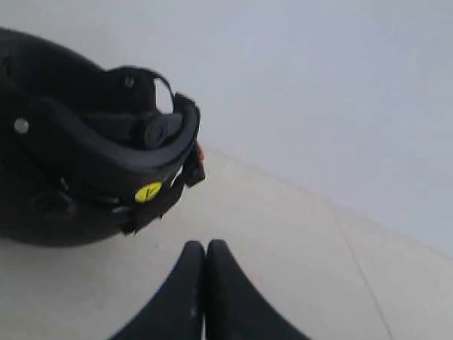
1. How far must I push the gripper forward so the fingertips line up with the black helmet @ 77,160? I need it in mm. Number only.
147
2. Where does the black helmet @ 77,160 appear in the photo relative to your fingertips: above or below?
above
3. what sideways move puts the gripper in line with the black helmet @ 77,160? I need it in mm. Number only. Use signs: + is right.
-89
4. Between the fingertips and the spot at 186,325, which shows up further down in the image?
the spot at 186,325
